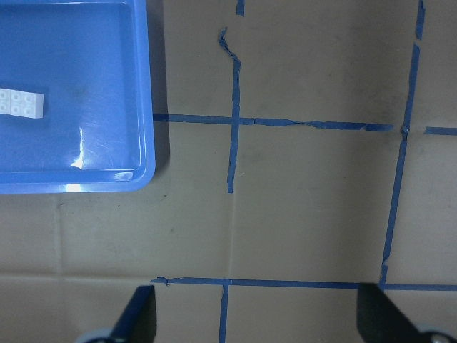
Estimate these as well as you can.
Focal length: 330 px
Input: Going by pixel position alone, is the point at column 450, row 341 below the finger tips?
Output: Yes
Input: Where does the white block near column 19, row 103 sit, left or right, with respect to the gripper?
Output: Left
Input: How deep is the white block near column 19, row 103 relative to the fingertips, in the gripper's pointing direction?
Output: 27.7 cm
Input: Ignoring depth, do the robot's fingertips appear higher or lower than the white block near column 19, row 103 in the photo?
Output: Lower
